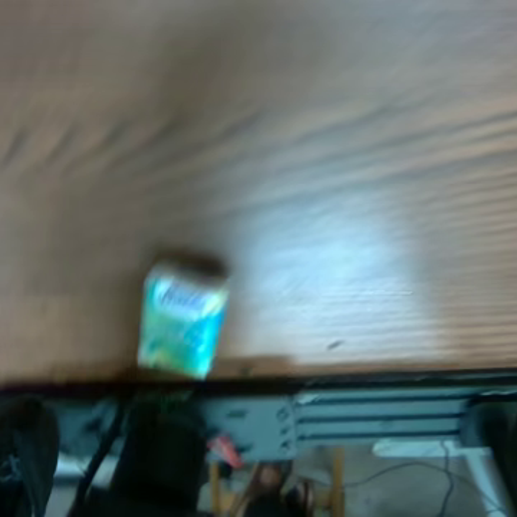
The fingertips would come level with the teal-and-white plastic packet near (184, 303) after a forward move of 18.9 centimetres.
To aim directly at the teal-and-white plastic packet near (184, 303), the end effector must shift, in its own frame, down.
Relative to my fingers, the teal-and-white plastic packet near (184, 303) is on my left.
